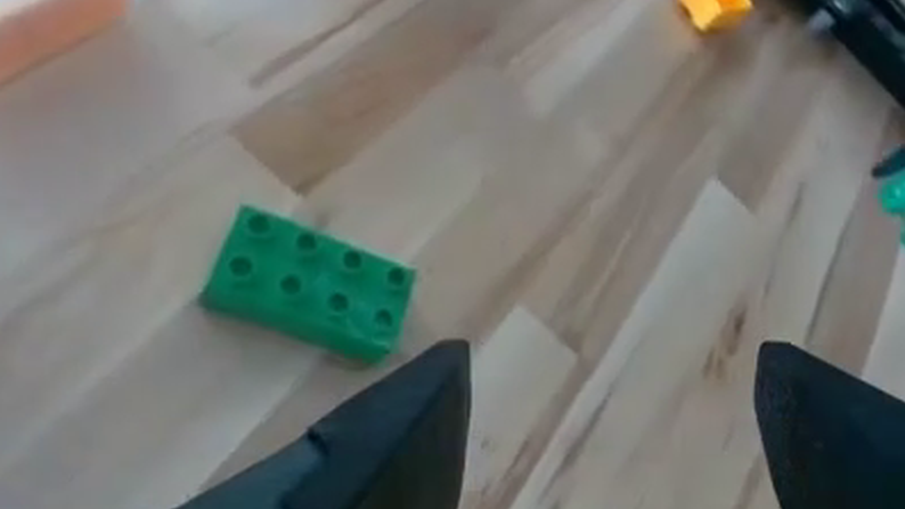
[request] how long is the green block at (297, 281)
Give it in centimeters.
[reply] 6.2 cm
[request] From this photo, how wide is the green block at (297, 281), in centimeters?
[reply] 3.6 cm
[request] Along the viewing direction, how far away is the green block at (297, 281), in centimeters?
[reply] 24.6 cm
